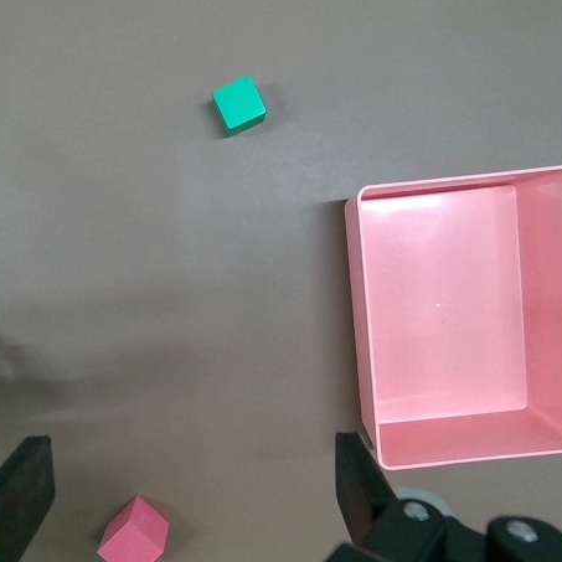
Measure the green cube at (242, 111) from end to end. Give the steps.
Real span ≈ 5.4 cm
Edges: (230, 84), (249, 127)
Span in the image = sqrt((249 - 230)^2 + (127 - 84)^2) = 47 px
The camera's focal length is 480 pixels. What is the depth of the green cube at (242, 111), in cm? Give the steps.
Depth = focal length * real span / span in the image = 480 * 5.4 / 47 = 55.1 cm
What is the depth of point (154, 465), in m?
0.649
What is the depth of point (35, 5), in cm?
59.9
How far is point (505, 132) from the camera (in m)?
0.606
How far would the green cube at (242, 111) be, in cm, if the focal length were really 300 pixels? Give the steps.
Depth = focal length * real span / span in the image = 300 * 5.4 / 47 = 34.5 cm
